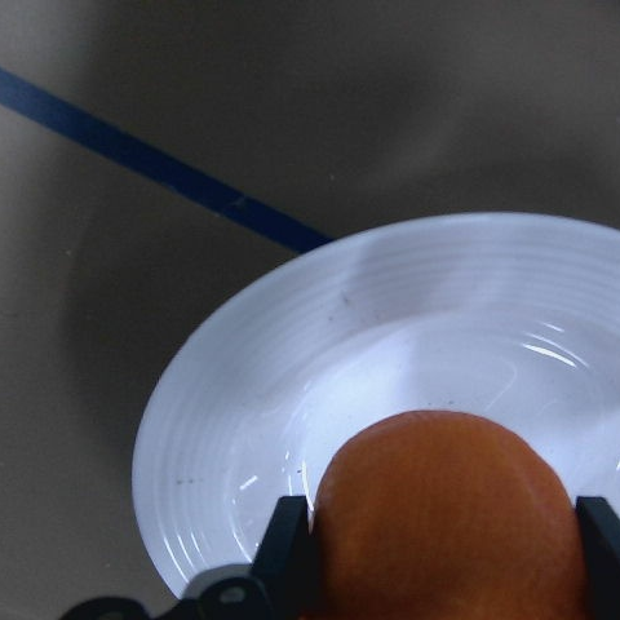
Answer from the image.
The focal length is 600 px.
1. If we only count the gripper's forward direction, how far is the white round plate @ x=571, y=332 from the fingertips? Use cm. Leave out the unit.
3.6
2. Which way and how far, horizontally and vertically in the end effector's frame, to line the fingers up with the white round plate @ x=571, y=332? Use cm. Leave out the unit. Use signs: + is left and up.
(-4.5, 4.7)
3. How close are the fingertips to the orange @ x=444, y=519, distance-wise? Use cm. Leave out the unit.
3.8
